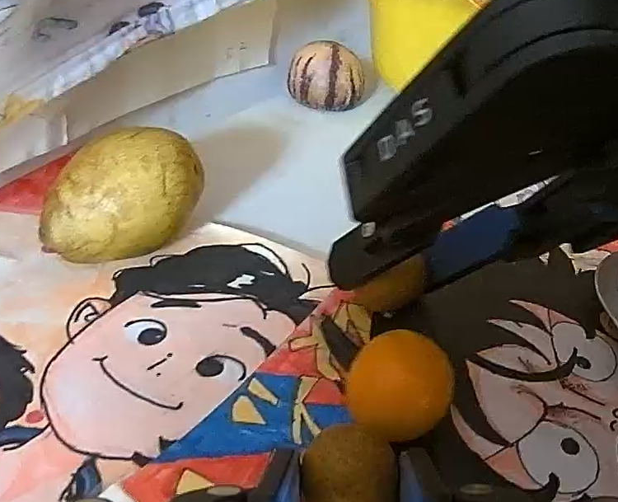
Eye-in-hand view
Q1. Depth to pixel [377, 262], please. In inches, please. Number only.
A1. 7.8

Q2. Depth to pixel [231, 461], please. In inches, please. Number only.
A2. 6.8

Q3. Depth to pixel [406, 91], please. In inches, please. Number only.
A3. 5.4

Q4. Depth to pixel [110, 322], please. In inches, please. Number only.
A4. 8.8

Q5. Depth to pixel [322, 493], please. In inches, please. Number only.
A5. 5.6

Q6. Depth to pixel [152, 489], please. In inches, please. Number only.
A6. 6.1

